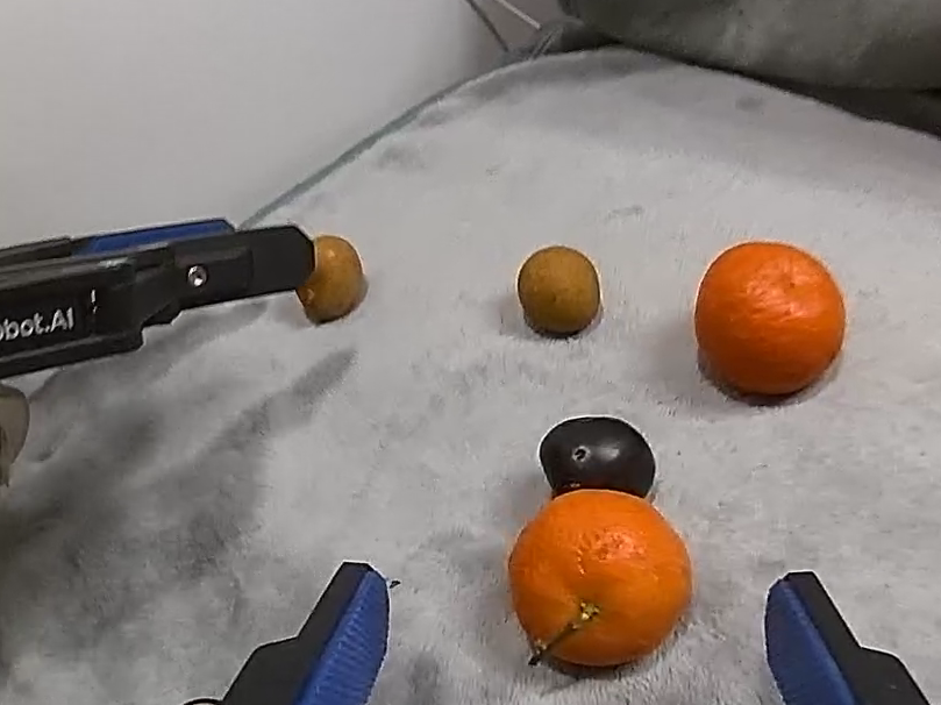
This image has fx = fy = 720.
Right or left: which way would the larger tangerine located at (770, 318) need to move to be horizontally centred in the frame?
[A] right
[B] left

B

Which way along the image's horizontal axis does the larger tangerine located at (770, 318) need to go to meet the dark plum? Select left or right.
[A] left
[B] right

A

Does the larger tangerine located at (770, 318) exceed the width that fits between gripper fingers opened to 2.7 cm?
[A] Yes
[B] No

A

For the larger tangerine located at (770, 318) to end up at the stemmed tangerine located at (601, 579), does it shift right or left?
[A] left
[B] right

A

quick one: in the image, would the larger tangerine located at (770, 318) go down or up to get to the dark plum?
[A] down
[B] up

A

